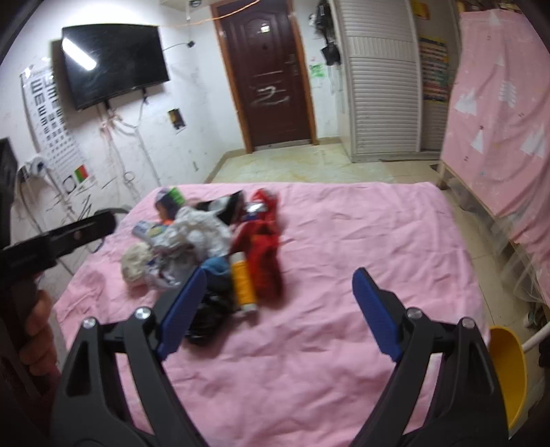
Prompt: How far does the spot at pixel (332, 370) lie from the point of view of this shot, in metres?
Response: 0.122 metres

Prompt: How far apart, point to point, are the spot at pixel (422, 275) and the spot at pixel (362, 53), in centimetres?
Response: 190.0 centimetres

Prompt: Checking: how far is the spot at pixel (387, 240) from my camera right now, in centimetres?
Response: 20.8 centimetres

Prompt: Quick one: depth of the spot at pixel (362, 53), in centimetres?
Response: 127.8 centimetres

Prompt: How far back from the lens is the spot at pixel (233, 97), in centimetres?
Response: 215.8 centimetres

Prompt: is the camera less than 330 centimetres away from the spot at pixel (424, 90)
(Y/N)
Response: Y

